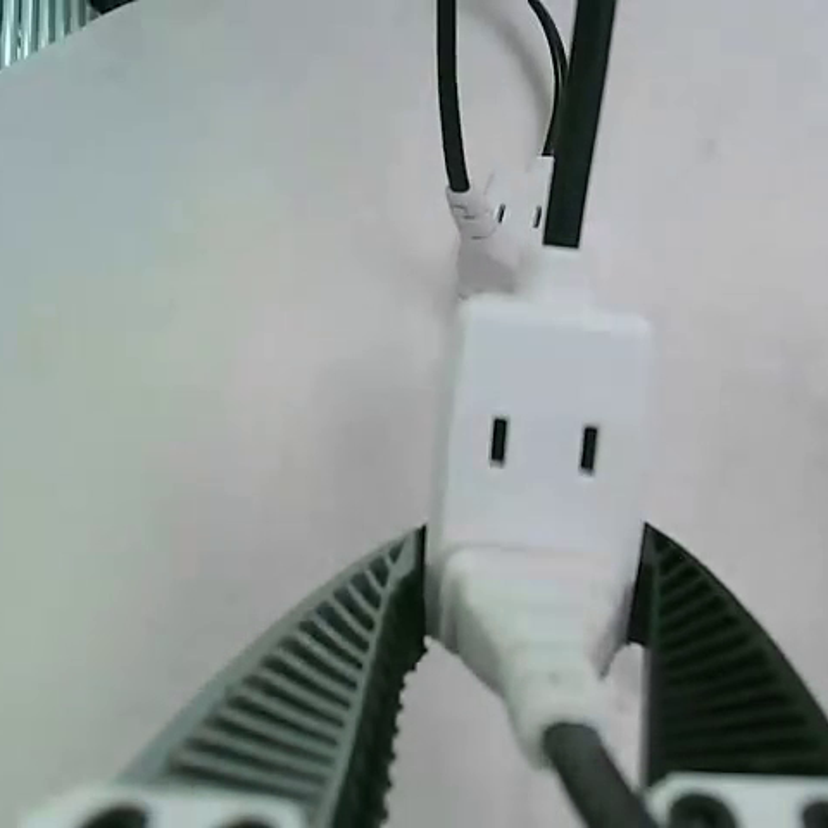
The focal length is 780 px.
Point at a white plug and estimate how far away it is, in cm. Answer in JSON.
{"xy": [537, 518], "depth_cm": 10.5}
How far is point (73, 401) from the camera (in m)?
0.286
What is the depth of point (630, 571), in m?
0.107
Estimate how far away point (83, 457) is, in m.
0.277
